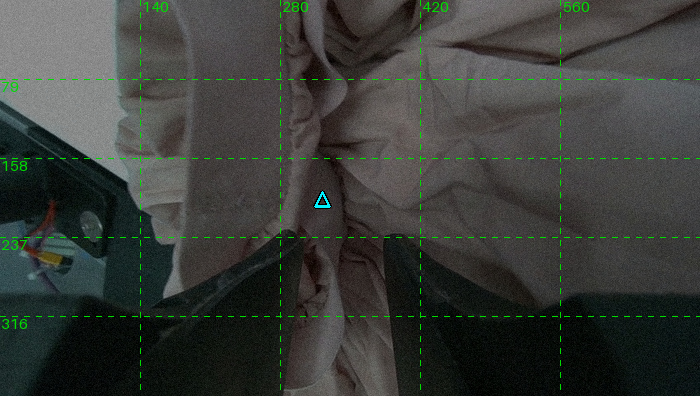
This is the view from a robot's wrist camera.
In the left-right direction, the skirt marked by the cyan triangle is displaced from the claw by 0.9 cm left.
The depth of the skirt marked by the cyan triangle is 16.2 cm.
